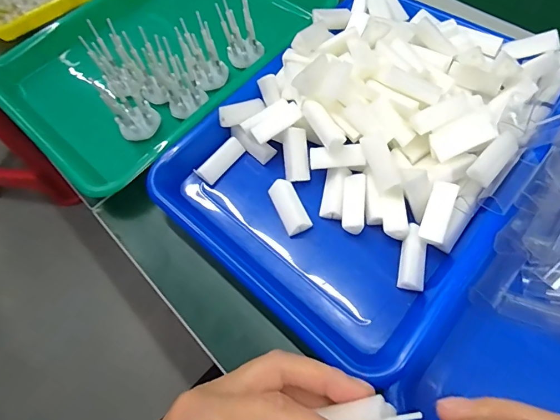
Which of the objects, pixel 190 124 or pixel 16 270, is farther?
pixel 16 270

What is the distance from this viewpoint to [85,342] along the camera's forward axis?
0.996 m

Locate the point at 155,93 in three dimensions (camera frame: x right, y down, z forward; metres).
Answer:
(-0.128, -0.122, 0.410)

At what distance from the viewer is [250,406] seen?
8.19 inches

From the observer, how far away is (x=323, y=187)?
340 mm

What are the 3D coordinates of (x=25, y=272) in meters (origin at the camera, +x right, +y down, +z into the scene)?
(-0.663, 0.154, 1.119)

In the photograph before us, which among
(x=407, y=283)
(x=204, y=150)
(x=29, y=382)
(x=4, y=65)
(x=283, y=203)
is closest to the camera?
(x=407, y=283)

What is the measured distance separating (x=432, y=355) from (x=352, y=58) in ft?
0.799

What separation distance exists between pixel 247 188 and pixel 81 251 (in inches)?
36.24

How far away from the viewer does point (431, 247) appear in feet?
1.009

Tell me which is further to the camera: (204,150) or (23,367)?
(23,367)

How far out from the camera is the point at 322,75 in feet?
1.113

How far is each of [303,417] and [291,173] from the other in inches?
7.46

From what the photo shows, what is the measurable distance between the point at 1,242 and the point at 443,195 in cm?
121.0

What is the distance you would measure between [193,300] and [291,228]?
0.605 meters

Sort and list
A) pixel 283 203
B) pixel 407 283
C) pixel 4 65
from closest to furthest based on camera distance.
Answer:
pixel 407 283 < pixel 283 203 < pixel 4 65

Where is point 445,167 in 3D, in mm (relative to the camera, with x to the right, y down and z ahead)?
(128, -34, 305)

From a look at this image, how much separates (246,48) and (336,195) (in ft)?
0.622

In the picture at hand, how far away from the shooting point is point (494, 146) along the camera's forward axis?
11.29 inches

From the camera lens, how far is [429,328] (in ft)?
0.874

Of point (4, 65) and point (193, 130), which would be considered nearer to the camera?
point (193, 130)

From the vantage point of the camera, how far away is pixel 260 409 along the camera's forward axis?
0.679ft

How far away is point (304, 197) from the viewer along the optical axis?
13.70 inches
